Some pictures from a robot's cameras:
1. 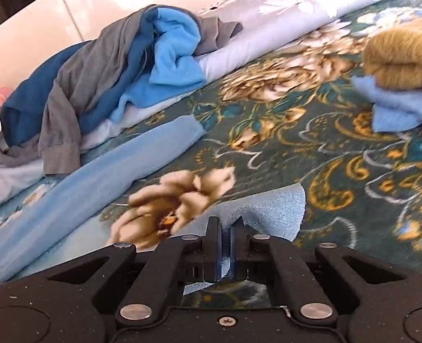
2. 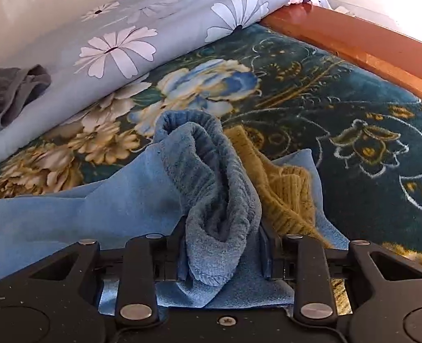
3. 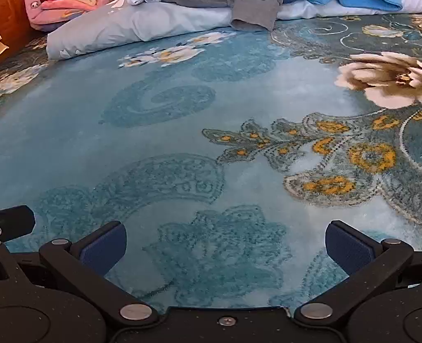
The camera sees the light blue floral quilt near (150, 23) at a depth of 59.1 centimetres.
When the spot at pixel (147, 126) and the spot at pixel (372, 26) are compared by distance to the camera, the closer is the spot at pixel (147, 126).
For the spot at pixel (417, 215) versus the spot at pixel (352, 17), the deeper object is the spot at pixel (352, 17).
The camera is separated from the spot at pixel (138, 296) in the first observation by 6.4 centimetres.
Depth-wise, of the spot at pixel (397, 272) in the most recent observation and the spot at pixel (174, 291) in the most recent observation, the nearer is the spot at pixel (397, 272) in the most recent observation.
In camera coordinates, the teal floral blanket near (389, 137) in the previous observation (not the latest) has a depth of 29.2 centimetres.
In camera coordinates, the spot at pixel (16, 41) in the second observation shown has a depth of 145.1 centimetres.
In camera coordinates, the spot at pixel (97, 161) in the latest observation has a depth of 28.8 centimetres.
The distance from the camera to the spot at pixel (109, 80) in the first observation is 53.7 centimetres.
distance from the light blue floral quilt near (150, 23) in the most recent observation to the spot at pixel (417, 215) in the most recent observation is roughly 60.8 centimetres
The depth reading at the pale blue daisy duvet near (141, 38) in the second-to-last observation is 53.7 centimetres.
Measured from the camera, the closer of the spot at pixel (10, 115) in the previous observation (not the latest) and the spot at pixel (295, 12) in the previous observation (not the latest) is the spot at pixel (10, 115) in the previous observation (not the latest).
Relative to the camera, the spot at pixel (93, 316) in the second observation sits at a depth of 5.5 centimetres.
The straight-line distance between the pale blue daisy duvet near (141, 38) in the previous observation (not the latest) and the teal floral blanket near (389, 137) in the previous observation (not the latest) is 46.3 centimetres.
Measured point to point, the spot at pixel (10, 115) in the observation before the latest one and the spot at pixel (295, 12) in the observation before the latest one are 63.7 centimetres apart.
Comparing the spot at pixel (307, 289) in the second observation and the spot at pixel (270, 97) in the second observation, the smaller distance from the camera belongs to the spot at pixel (307, 289) in the second observation.
